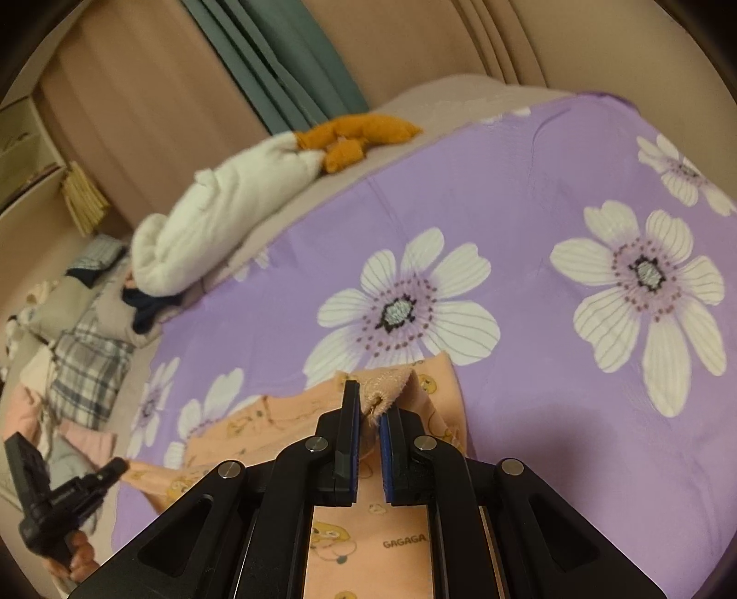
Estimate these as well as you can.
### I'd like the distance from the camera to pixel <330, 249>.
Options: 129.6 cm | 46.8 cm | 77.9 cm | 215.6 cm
46.8 cm

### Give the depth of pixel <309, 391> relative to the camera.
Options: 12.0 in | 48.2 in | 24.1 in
12.0 in

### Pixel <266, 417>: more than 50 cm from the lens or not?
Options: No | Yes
No

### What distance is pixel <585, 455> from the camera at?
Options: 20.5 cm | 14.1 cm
14.1 cm

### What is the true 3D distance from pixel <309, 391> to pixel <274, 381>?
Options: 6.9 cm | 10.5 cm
6.9 cm

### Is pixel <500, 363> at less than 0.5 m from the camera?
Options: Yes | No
Yes

